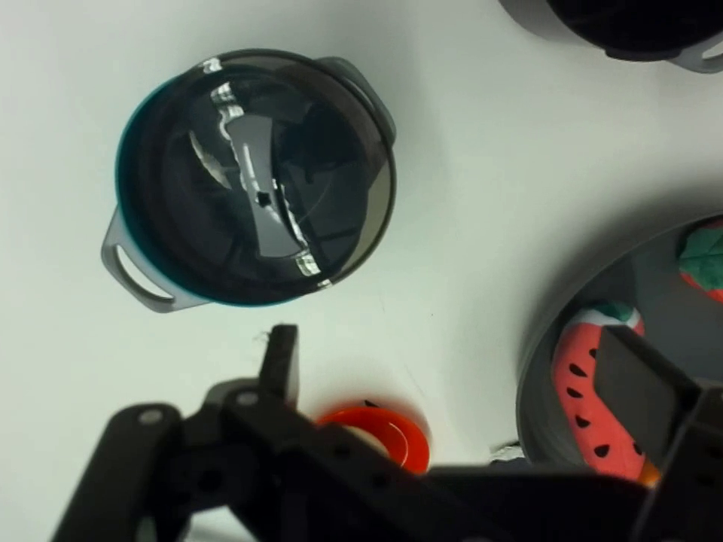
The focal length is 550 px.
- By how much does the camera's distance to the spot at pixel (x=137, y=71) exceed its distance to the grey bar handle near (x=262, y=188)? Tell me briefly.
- Close to 7.0 cm.
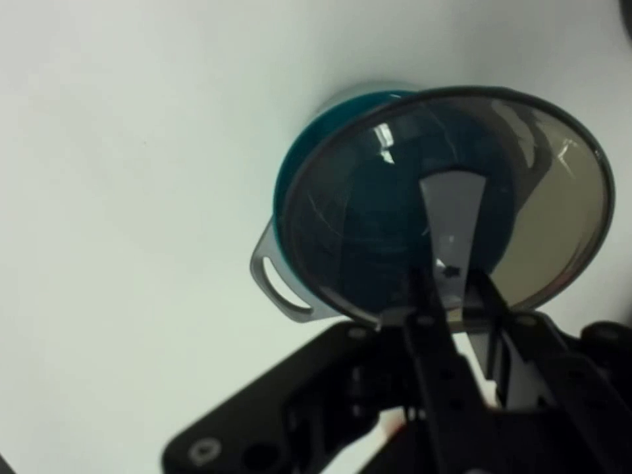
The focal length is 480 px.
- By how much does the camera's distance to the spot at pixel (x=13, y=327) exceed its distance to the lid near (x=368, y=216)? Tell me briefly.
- Close to 18.9 cm.
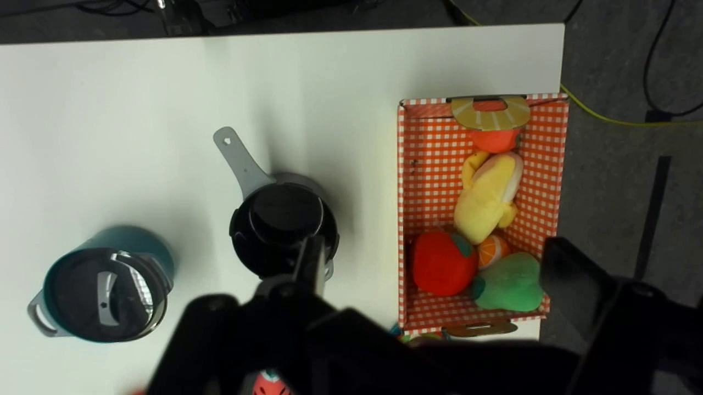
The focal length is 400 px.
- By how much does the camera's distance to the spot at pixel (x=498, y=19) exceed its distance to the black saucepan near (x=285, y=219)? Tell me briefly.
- Close to 69.5 cm.
